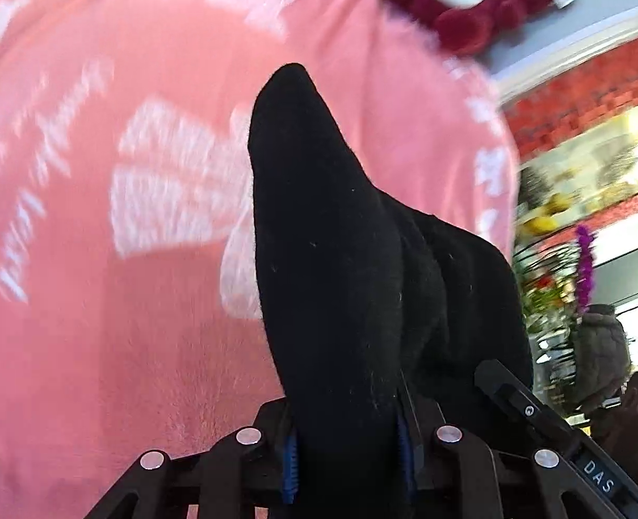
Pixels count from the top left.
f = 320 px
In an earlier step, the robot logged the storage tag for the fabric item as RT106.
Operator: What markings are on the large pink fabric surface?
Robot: It has whitish markings, including a bow-like shape and some lettering.
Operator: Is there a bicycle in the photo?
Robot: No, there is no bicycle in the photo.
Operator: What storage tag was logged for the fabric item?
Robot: The storage tag logged for the fabric item was RT106.
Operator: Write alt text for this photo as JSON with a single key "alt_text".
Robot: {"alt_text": "A black gripper holds a dark piece of fabric in front of a pink fabric surface with white markings, with flowers in the background."}
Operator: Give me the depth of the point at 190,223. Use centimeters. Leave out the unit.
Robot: 28.2
